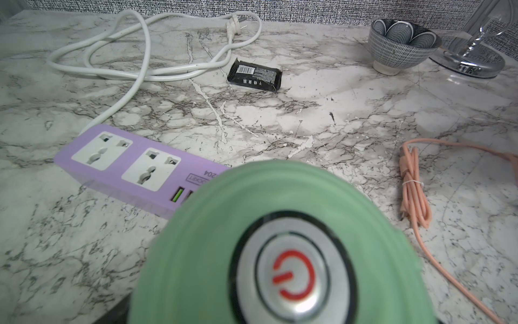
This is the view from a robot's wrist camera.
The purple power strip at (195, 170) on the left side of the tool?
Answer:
Yep.
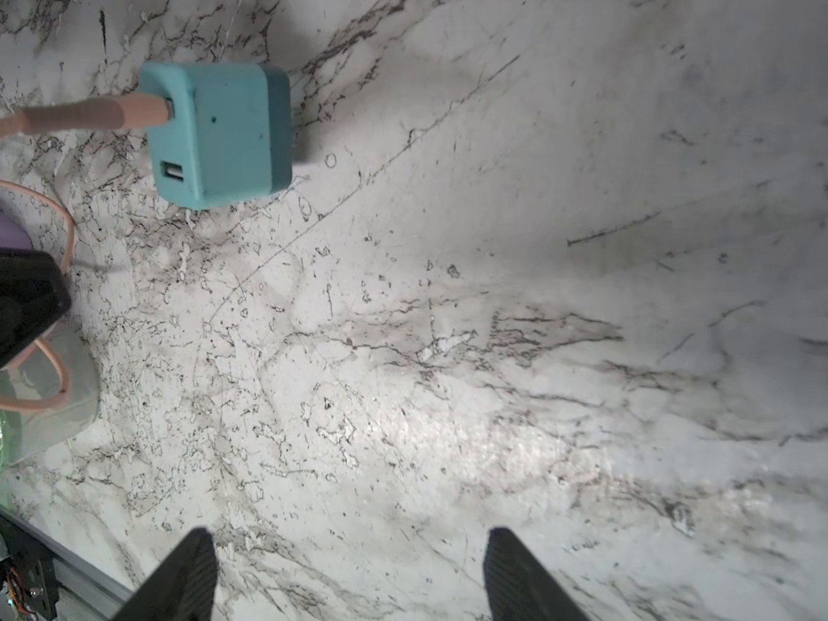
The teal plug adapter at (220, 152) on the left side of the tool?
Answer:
Yep.
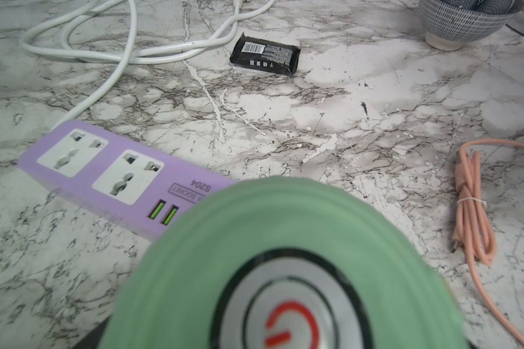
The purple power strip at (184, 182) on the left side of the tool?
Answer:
Yep.
